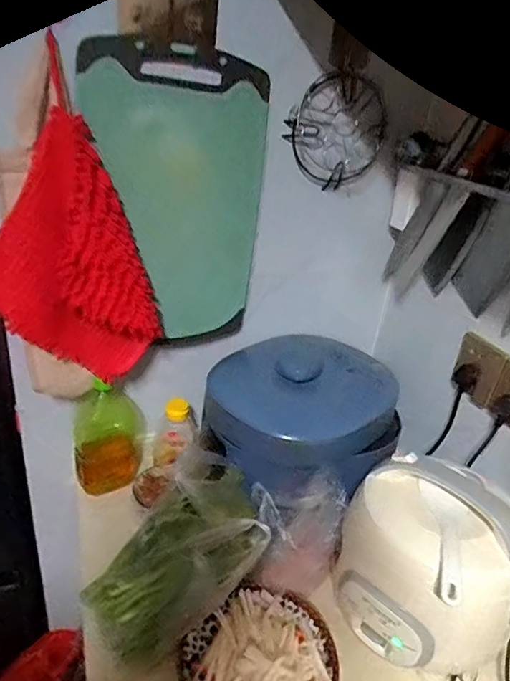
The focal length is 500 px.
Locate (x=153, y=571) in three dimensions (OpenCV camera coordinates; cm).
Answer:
(-13.0, 29.7, 63.4)

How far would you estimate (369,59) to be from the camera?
0.731 metres

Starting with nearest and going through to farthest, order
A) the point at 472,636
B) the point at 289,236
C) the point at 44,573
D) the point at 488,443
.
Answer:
the point at 472,636 < the point at 488,443 < the point at 289,236 < the point at 44,573

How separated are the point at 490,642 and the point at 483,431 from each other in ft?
0.938

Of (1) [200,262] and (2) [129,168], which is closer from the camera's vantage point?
(2) [129,168]

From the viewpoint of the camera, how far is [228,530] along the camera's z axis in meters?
0.561

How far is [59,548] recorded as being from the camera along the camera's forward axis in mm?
1020

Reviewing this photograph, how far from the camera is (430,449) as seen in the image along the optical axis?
2.844 ft

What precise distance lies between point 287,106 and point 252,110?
5.3 cm

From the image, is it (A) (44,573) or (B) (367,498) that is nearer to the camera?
(B) (367,498)

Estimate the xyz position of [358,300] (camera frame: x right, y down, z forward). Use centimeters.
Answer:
(19.8, -7.6, 95.2)

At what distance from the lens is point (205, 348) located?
0.862m

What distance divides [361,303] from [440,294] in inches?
6.51

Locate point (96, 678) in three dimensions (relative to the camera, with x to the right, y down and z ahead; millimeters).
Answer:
(-187, 399, 582)

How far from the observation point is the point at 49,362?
2.435 feet

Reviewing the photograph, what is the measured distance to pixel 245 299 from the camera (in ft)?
2.804

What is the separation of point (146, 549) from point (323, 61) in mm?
721

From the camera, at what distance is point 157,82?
66.1 cm

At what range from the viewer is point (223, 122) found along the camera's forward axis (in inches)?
28.47

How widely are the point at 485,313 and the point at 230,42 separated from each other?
0.531 m

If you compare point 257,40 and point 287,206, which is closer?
point 257,40

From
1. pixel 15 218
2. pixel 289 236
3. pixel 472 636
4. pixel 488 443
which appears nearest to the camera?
pixel 472 636

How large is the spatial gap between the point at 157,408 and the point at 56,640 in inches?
25.37
